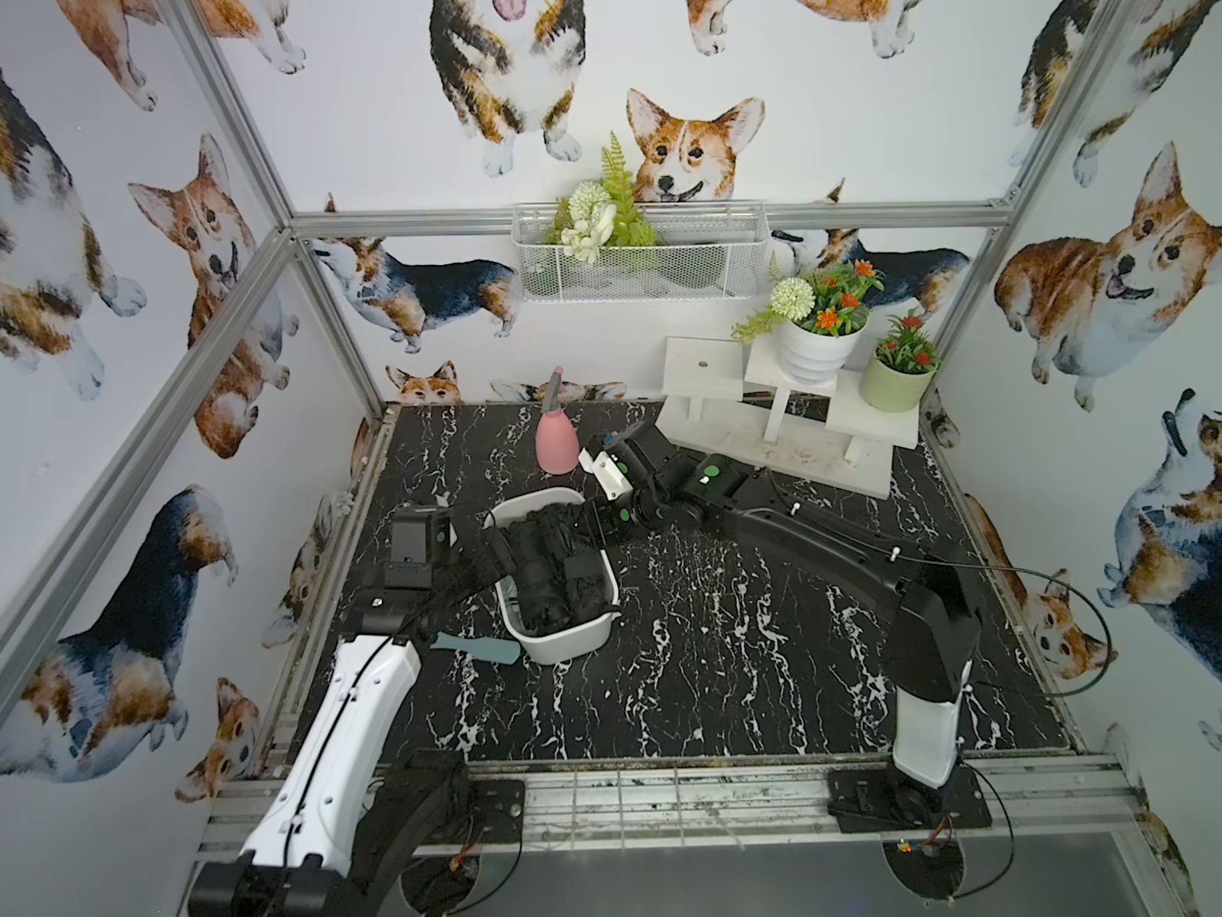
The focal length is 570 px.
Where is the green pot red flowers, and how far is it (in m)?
(897, 374), 0.942 m
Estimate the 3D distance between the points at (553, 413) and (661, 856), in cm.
68.4
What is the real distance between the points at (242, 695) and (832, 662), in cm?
87.3
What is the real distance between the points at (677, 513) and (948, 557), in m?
0.25
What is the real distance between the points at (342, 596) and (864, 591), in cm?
83.1
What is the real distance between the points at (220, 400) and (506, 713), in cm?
59.4
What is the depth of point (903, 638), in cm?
48.4
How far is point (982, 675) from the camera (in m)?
0.87
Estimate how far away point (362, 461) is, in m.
1.21
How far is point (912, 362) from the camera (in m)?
0.91
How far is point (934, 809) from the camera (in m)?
0.66
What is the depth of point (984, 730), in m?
0.82
